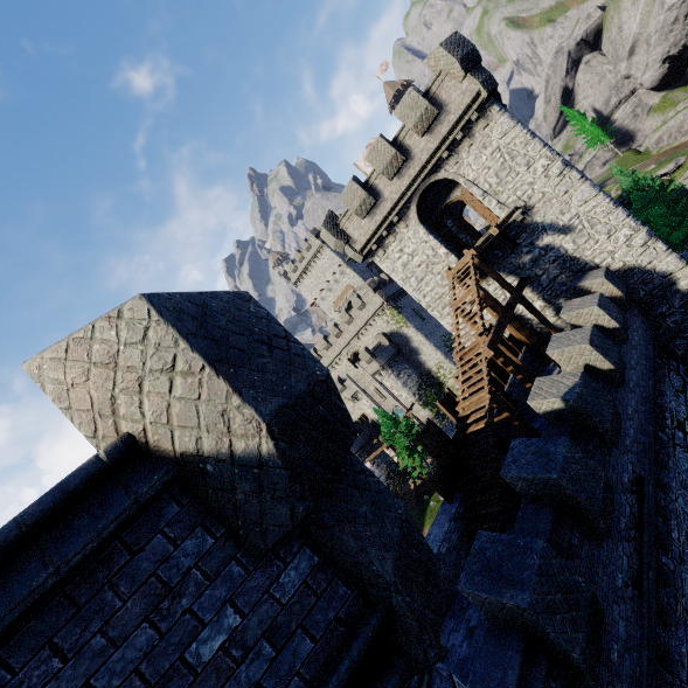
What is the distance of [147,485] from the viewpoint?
7.93ft

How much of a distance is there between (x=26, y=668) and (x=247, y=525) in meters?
1.31

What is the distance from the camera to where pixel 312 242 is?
214 ft

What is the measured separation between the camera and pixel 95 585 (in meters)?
2.22

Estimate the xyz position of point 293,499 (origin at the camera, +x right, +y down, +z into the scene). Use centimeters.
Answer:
(-32, 97, 233)

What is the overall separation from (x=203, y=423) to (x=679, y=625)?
1233 centimetres

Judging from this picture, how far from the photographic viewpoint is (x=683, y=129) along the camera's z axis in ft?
176

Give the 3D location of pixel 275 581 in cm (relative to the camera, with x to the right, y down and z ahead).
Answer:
(-46, 158, 248)

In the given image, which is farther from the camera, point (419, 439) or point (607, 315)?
point (607, 315)

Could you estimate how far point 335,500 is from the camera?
272 centimetres

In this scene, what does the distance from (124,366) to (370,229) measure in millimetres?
20735

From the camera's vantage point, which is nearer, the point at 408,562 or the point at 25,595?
the point at 25,595

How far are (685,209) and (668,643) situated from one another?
47.5 m

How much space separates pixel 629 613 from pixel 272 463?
9493mm

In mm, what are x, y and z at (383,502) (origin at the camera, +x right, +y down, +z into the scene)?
(331, 1326, 3127)

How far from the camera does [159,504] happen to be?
2.47m

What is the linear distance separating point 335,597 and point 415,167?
2082cm

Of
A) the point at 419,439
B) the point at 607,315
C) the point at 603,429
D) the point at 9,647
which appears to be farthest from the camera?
the point at 607,315

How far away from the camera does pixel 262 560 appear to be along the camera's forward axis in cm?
250

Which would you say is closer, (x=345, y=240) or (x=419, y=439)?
(x=419, y=439)

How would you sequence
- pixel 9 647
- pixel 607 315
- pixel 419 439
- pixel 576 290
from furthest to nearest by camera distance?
pixel 576 290 → pixel 607 315 → pixel 419 439 → pixel 9 647

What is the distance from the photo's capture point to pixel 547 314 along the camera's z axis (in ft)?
65.3

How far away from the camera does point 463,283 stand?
17.3 m
